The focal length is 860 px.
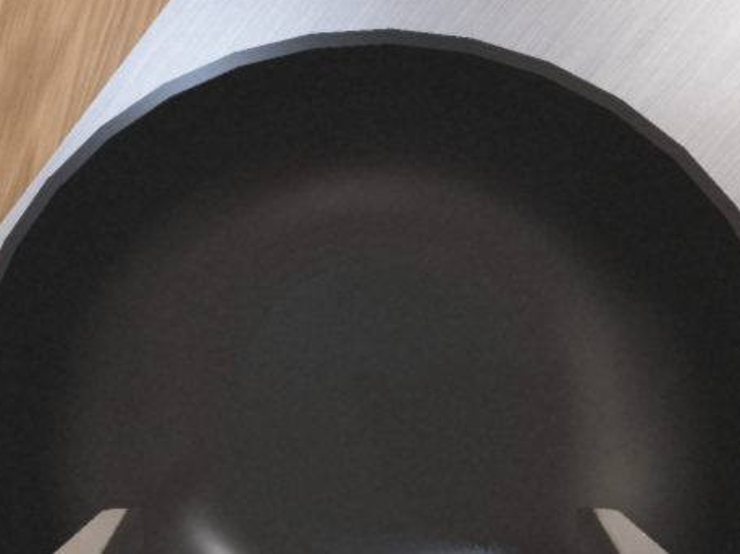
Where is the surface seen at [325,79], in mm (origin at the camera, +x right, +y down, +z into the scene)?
(-10, -44, 191)

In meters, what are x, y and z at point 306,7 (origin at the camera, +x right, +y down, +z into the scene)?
(-0.017, -0.072, 0.225)

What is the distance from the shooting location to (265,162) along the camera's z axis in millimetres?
212

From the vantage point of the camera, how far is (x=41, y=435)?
0.692 ft

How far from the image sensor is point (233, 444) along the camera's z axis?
24.0 centimetres

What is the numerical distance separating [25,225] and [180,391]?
73 millimetres

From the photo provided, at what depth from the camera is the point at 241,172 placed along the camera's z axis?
212mm

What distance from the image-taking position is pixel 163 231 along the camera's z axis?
215 mm

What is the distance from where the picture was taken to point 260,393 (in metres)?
0.238

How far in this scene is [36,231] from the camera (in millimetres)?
184

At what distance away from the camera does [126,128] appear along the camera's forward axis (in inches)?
7.00
